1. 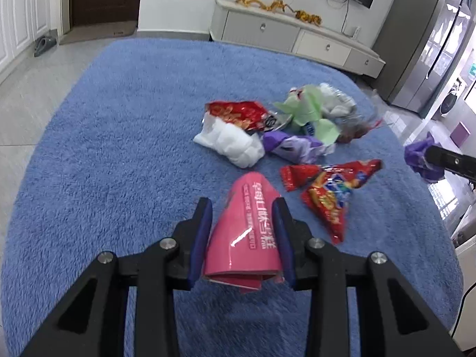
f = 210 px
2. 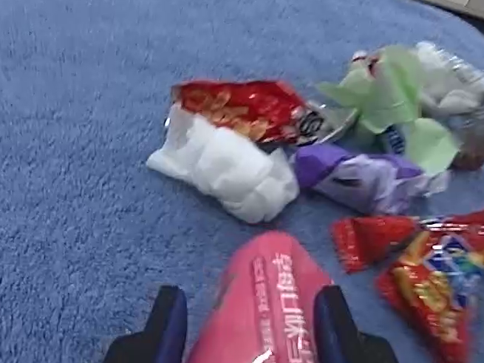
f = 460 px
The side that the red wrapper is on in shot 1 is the right.
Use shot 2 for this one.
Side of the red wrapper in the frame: right.
